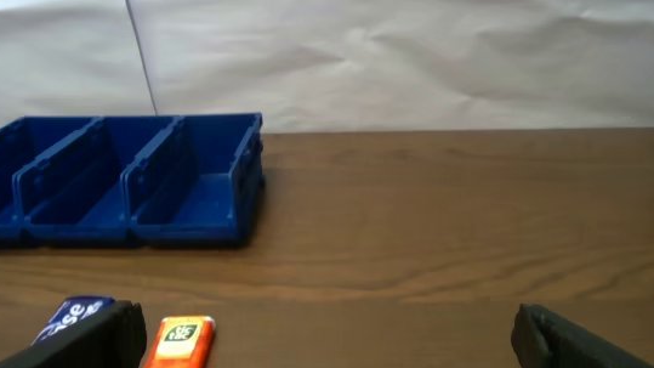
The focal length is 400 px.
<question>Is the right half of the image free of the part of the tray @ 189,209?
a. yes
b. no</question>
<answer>a. yes</answer>
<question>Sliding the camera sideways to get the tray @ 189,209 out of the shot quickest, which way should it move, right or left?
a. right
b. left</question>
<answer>a. right</answer>
